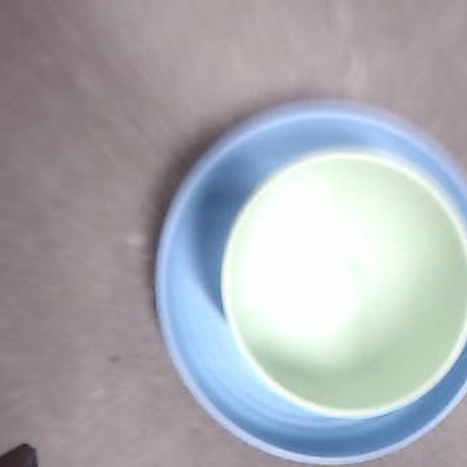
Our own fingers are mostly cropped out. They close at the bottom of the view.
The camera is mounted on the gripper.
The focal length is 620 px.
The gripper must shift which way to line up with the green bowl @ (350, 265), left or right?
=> Right
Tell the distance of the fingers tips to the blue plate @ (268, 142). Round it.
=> 27 centimeters
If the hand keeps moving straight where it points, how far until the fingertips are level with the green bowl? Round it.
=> 25 centimeters
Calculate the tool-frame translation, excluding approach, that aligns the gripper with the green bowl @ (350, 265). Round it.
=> Right by 5 centimeters; down by 4 centimeters
